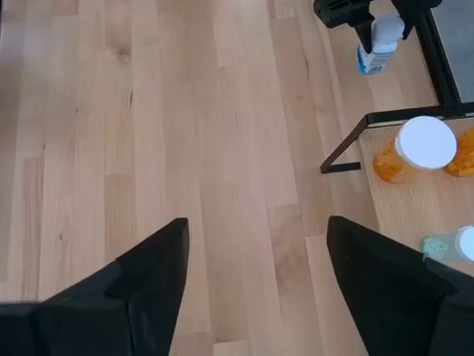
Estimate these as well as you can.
1. If only the right half of the picture were blacked out, would the white cap located at (426, 138) be mostly blacked out too?
yes
2. Which answer, right or left, is the true side of the gripper where the white bottle located at (388, 25) sits in the camera view?
right
